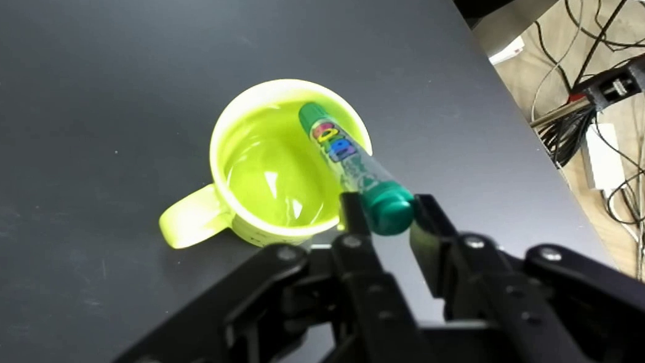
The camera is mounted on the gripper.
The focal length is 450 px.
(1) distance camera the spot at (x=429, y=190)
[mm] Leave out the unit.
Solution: 356
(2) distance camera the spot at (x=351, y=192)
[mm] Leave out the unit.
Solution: 168
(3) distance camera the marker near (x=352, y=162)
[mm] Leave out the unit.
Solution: 194
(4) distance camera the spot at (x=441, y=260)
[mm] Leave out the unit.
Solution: 138
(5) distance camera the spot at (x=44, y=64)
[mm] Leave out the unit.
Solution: 313
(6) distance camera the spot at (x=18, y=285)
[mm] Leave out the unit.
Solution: 280
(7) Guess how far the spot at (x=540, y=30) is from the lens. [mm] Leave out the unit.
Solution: 1343
